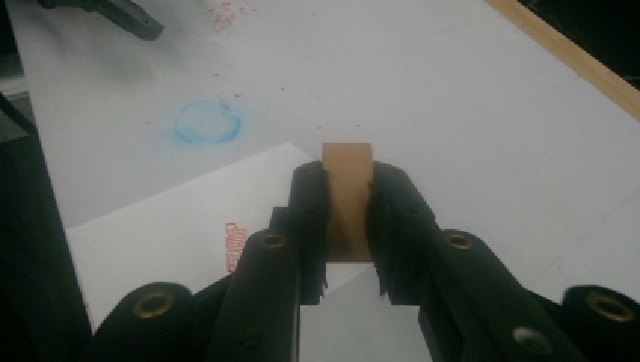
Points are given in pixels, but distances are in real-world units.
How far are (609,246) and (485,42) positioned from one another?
0.242 m

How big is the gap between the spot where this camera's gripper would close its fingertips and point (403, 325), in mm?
120

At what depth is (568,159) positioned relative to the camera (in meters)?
0.291

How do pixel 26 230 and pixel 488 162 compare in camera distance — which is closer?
pixel 26 230

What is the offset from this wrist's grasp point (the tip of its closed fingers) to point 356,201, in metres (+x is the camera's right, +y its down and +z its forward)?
(0.002, 0.000, -0.014)

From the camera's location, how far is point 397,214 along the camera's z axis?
0.260ft

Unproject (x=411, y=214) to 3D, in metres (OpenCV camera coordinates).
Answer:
(0.022, 0.008, 0.079)

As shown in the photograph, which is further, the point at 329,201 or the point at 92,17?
the point at 92,17

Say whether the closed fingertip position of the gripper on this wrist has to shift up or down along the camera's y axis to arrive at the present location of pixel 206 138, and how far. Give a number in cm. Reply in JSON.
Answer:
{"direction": "up", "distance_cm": 3.8}

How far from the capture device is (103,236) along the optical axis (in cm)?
19.3

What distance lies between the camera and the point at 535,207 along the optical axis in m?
0.256

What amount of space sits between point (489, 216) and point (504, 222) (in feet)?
0.040

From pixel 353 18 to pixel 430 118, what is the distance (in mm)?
149

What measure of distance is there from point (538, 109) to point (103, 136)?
381 millimetres

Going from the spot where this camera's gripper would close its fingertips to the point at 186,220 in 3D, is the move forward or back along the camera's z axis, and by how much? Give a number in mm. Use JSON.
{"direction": "forward", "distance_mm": 93}

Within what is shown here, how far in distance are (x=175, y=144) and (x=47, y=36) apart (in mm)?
156

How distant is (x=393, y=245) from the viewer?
0.079 metres

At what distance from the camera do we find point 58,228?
191mm

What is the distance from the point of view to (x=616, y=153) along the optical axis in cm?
30.6

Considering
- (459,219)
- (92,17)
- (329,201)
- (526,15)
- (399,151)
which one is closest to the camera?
(329,201)

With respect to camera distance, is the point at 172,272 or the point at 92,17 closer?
the point at 172,272

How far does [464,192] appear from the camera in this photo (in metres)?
0.253

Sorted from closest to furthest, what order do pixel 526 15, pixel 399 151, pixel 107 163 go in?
pixel 107 163
pixel 399 151
pixel 526 15

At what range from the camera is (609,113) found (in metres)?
0.337

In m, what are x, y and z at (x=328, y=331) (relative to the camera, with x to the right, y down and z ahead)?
(0.005, 0.085, 0.185)

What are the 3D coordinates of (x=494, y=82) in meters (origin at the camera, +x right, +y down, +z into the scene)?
(0.179, -0.101, 0.334)

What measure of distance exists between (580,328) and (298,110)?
0.778ft
